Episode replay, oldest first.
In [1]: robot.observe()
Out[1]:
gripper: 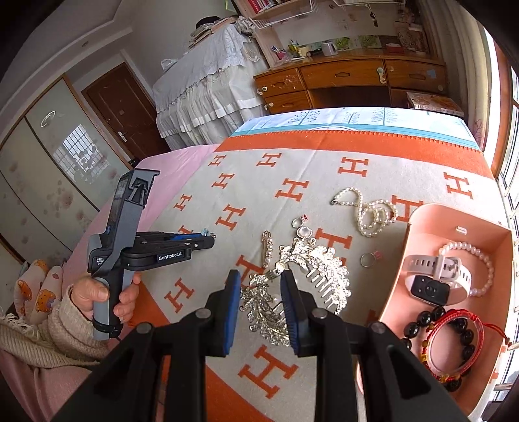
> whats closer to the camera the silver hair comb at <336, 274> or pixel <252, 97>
the silver hair comb at <336, 274>
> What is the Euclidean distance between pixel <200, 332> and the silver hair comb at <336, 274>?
3.6 in
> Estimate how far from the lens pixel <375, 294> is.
6.2 in
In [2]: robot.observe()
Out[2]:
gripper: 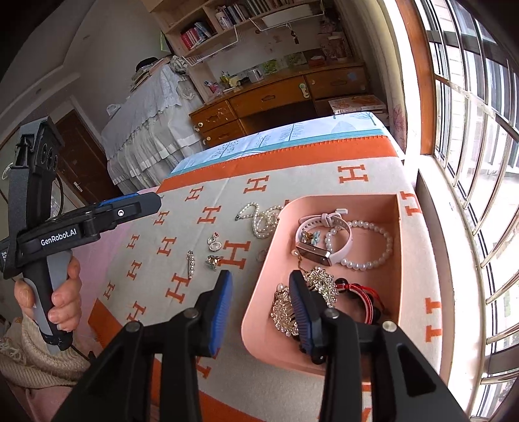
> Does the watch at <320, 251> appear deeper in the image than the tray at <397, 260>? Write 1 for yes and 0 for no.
1
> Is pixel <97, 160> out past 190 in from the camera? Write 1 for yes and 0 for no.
0
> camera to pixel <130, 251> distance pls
16.7 in
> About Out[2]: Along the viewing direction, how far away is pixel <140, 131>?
54.2 in
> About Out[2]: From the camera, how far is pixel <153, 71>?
42.8 in
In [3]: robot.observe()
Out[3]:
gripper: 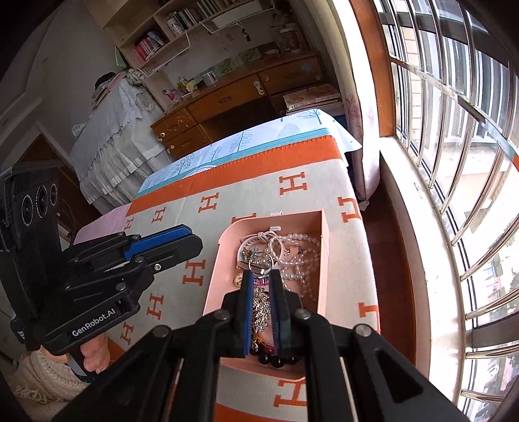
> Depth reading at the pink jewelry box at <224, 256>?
9.8 in
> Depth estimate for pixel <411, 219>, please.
20.4 in
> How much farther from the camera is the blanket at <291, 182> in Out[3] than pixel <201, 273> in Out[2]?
1.7 in
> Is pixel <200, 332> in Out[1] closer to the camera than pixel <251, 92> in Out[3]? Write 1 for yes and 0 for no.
1
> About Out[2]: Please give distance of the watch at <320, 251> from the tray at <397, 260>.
3.1 in
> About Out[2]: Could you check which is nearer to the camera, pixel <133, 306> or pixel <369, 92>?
pixel <133, 306>
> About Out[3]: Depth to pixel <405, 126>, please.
24.4 in
